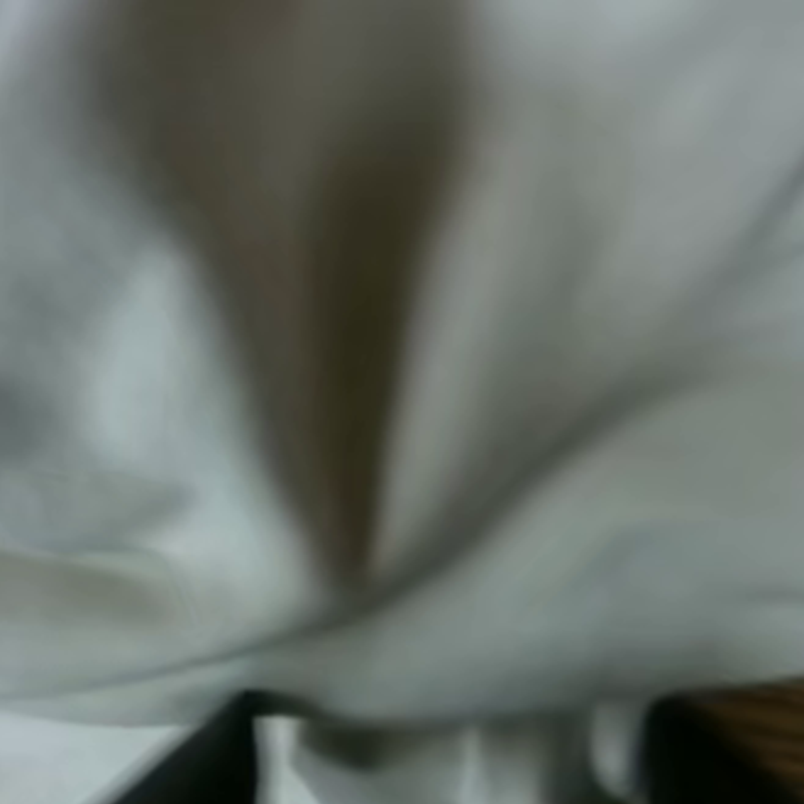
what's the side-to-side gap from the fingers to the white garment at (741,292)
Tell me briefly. 2.5 cm to the right, roughly.
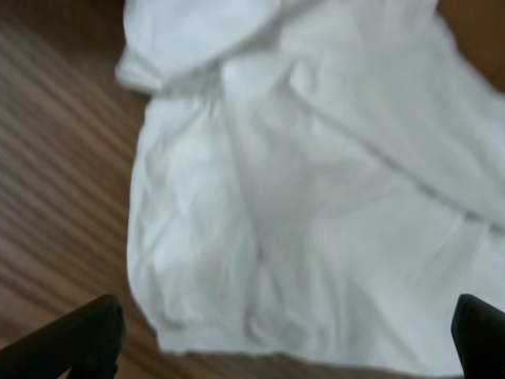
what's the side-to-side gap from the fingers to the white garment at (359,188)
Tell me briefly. 4.5 cm to the right, roughly.
